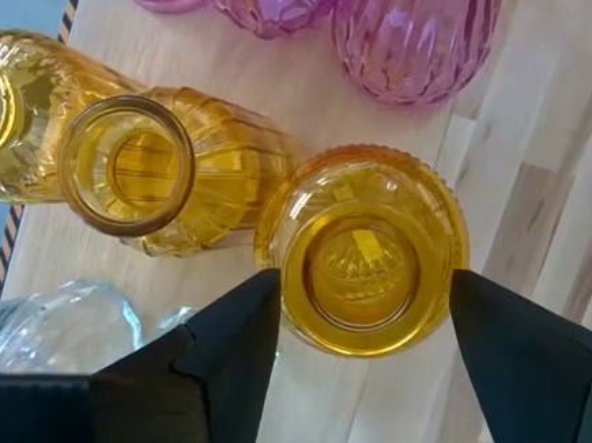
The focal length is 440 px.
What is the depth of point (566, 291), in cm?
35.3
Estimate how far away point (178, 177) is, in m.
0.12
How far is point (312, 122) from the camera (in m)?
0.22
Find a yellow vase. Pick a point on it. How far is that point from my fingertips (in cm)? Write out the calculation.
Where the fingertips would meet: pixel (373, 290), depth ≈ 11.0 cm
Yellow vase: pixel (168, 129), depth ≈ 12.2 cm
Ahead = object depth - fingertip depth = 12.2 - 11.0 = 1.2 cm
Right of the fingertips ≈ -5.5 cm
Down from the fingertips ≈ -4.2 cm
Distance = sqrt(ahead^2 + right^2 + down^2) = sqrt(1.2^2 + (-5.5)^2 + (-4.2)^2) = 7.0 cm
